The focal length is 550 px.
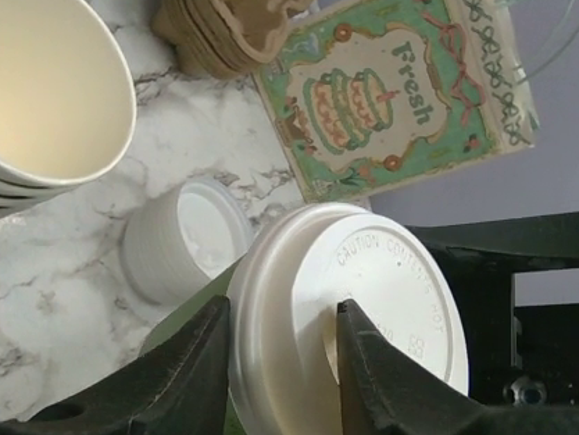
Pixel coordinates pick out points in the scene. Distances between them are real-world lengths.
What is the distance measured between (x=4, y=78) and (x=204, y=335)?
0.609 ft

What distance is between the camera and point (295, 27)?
1.945 ft

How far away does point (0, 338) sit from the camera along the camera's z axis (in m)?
0.346

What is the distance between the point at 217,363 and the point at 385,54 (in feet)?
1.653

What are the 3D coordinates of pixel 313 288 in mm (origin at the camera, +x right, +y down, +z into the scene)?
(6, 19, 145)

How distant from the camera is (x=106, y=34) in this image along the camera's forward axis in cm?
24.1

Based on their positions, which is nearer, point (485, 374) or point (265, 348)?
point (265, 348)

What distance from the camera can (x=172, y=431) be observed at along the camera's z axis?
0.082 metres

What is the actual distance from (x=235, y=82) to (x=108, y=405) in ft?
1.851

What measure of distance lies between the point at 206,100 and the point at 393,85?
19.6cm

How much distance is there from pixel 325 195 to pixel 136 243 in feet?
0.978

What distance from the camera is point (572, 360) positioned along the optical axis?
0.211 metres

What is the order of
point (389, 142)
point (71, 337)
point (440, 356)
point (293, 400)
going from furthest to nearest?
point (389, 142), point (71, 337), point (440, 356), point (293, 400)

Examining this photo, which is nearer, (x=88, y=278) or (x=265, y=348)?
(x=265, y=348)

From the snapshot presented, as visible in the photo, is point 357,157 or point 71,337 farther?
point 357,157

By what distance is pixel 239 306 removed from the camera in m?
0.138

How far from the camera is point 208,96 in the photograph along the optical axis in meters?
0.568

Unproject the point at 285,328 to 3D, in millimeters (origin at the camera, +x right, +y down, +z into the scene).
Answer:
(-1, 28, 136)

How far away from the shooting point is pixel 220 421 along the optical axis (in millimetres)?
122

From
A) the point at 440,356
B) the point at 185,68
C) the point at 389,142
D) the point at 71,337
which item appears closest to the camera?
the point at 440,356

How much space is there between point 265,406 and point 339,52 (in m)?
0.509

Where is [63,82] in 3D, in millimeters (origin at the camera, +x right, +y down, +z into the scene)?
(-98, -58, 240)

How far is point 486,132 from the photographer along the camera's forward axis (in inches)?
21.93
